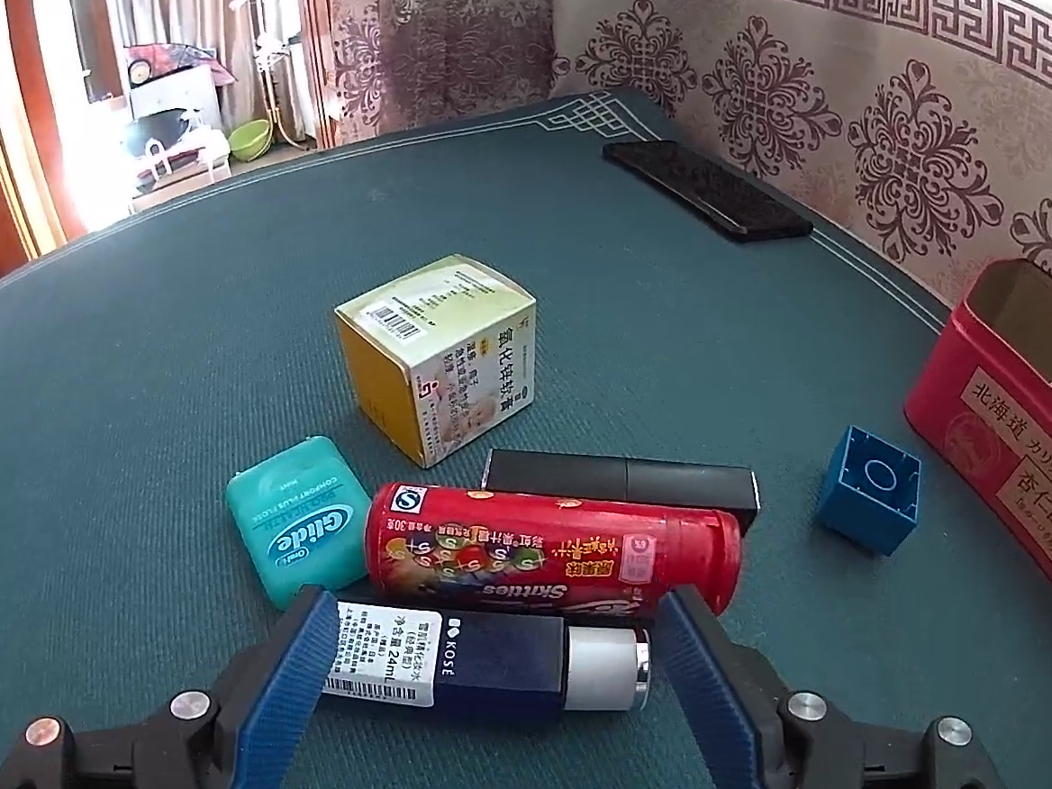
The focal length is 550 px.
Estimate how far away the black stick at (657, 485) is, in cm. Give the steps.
Physical span ≈ 8.1 cm
Edge pixels: (489, 458), (760, 502)
Span in pixels = √((760 − 489)² + (502 − 458)²) = 275 px
Distance from the camera = focal length × physical span / span in pixels = 550 × 8.1 / 275 = 16.2 cm
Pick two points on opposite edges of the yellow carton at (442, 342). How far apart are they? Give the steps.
Physical span ≈ 6.0 cm
Edge pixels: (410, 272), (484, 433)
Span in pixels = √((484 − 410)² + (433 − 272)²) = 177 px
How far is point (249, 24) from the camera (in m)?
3.05
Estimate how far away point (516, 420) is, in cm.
19.7
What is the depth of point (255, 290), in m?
0.27
